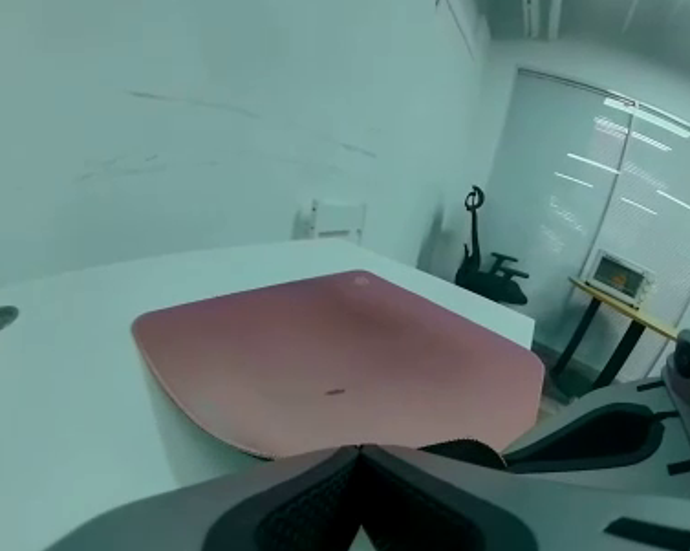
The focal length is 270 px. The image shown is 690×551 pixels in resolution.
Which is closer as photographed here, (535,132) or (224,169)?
(224,169)

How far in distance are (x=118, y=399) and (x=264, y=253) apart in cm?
45.2

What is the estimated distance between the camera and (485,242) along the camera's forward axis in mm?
2565

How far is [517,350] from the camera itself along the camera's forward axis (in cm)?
38.3

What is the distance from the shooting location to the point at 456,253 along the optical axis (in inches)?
106.95

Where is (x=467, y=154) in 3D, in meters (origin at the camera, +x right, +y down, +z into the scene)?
(1.160, -1.187, 2.478)

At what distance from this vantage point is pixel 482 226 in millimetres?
2559

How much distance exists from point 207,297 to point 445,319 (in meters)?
0.371

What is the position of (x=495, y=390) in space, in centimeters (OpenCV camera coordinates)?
(17.6, 13.0, 27.8)

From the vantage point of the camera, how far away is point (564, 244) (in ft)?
7.092

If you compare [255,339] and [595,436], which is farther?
[255,339]

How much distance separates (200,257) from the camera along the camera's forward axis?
51.7cm

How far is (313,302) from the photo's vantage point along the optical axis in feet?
1.346

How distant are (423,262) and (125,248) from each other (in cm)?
232.5

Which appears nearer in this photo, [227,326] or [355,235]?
[227,326]

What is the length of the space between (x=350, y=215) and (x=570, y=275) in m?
2.310

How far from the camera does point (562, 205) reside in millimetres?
2130

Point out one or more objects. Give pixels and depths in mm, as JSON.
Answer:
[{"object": "mat", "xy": [337, 357], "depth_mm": 291}]
